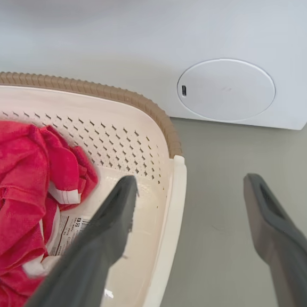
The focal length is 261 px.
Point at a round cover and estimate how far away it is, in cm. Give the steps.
Location: (225, 89)
Edges: (177, 90), (275, 90)
Span in pixels = 275 - 177 = 98 px
True span ≈ 10.4 cm
Distance = focal length · true span / span in pixels = 261 · 10.4 / 98 = 27.7 cm
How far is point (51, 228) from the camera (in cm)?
28.5
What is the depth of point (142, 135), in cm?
25.3
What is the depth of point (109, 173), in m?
0.324
